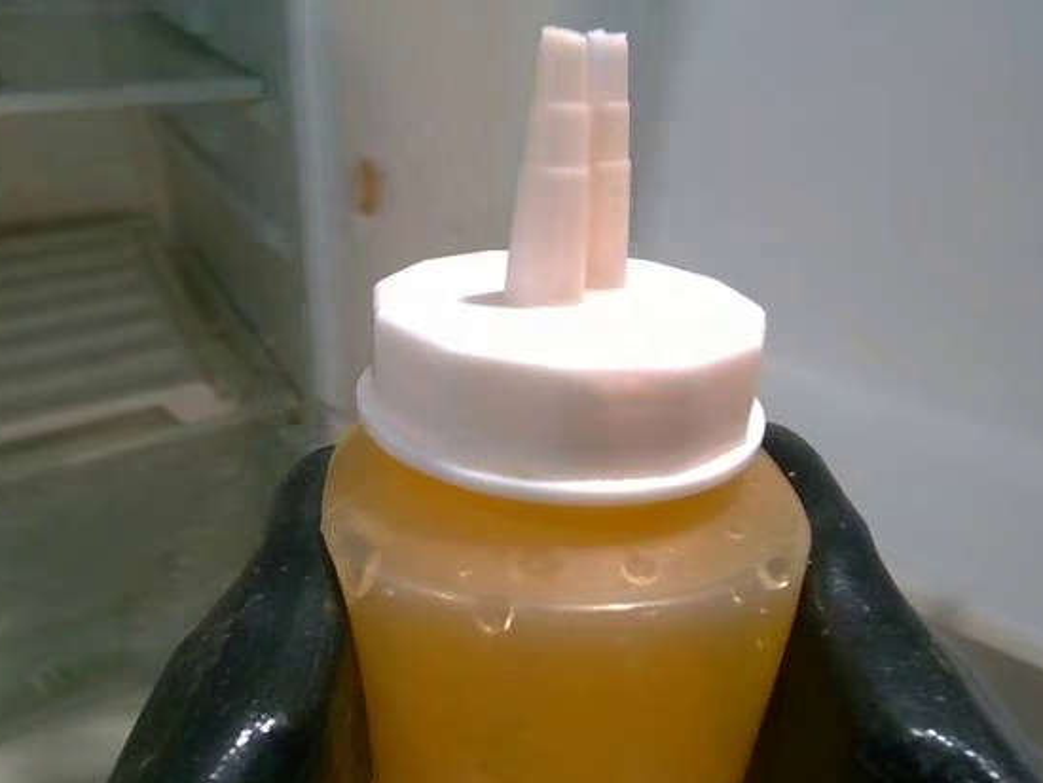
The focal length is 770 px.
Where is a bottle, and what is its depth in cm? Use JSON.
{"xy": [566, 535], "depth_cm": 5.9}
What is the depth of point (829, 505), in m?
0.07
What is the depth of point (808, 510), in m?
0.07
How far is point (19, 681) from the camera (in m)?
0.47
